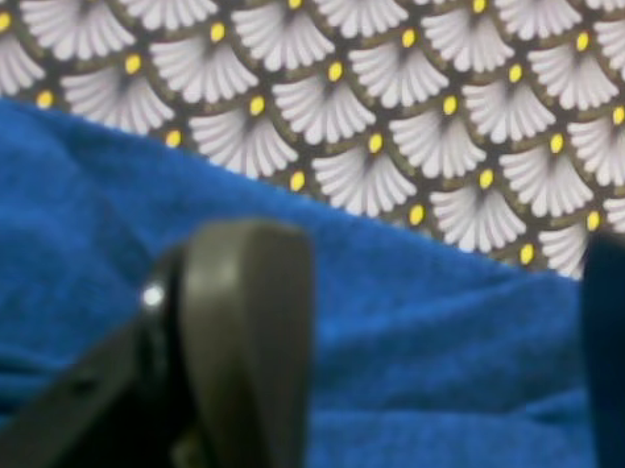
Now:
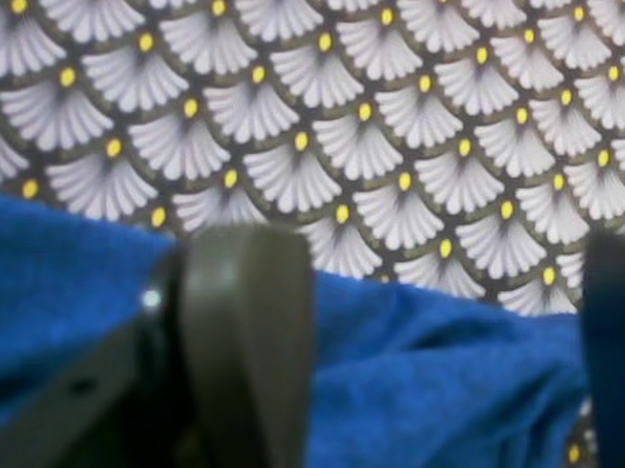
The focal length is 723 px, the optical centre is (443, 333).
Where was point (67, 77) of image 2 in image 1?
[335, 71]
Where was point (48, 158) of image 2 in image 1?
[314, 151]
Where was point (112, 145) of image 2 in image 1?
[374, 140]
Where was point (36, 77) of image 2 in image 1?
[307, 71]
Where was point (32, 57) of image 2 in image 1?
[304, 51]
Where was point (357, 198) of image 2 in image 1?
[608, 205]
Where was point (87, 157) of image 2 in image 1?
[350, 151]
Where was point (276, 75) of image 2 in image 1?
[533, 75]
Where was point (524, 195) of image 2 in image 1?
out of view
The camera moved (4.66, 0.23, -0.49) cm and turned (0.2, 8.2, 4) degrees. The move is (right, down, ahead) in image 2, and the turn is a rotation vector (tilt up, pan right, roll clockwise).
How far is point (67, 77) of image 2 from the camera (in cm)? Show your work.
Same point in image 1: (335, 71)
Lens distortion: small
With the camera's turn undone = (335, 71) rotated by (-0.2, -8.2, -4) degrees = (208, 77)
Disparity in x = 208 - 67 = 141 px
Pixels from centre = 208 - 443 = -235 px
Depth = (focal length * move right - pixels from centre * move ahead) / disparity = (723 * 4.66 - (-235) * (-0.49)) / 141 = (3369.18 - 115.15) / 141 = 3254.03 / 141 = 23.1 cm
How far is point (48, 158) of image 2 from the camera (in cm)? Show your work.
Same point in image 1: (314, 151)
Lens distortion: small
With the camera's turn undone = (314, 151) rotated by (-0.2, -8.2, -4) degrees = (191, 160)
Disparity in x = 191 - 48 = 143 px
Pixels from centre = 191 - 443 = -252 px
Depth = (focal length * move right - pixels from centre * move ahead) / disparity = (723 * 4.66 - (-252) * (-0.49)) / 143 = (3369.18 - 123.48) / 143 = 3245.7 / 143 = 22.7 cm
